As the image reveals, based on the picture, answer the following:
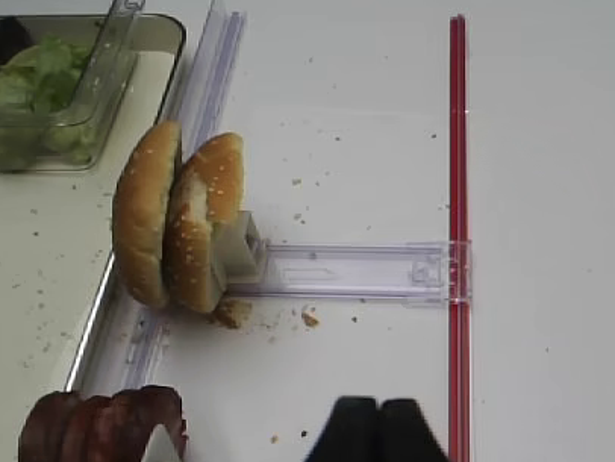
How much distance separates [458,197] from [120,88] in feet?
0.77

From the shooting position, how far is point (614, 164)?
1.409 feet

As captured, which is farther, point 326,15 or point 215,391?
point 326,15

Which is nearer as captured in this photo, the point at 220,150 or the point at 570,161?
the point at 220,150

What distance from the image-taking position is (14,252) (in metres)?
0.44

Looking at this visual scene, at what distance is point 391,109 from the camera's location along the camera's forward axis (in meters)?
0.48

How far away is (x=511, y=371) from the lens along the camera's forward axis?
35.2cm

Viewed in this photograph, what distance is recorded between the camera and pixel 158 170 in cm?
34.7

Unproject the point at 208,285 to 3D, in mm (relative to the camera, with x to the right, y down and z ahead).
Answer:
(-47, 26, 357)

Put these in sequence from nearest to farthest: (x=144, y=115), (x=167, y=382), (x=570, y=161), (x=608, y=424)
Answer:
(x=608, y=424), (x=167, y=382), (x=570, y=161), (x=144, y=115)

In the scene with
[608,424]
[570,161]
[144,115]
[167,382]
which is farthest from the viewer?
[144,115]

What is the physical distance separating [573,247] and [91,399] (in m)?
0.25

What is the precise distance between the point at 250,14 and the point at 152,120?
0.13m

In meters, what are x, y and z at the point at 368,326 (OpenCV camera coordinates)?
(0.032, 0.049, 0.379)

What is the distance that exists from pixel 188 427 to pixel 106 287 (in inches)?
3.40

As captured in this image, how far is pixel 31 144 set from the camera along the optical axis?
0.47 metres

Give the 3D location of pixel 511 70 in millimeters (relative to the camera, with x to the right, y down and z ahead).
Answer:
(137, -108, 491)

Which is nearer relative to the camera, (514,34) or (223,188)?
(223,188)

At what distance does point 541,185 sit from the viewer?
425mm

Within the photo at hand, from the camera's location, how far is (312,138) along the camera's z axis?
0.47 meters

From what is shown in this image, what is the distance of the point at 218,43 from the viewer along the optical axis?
543 mm

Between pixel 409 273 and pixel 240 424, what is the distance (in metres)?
0.12

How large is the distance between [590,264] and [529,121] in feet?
0.37
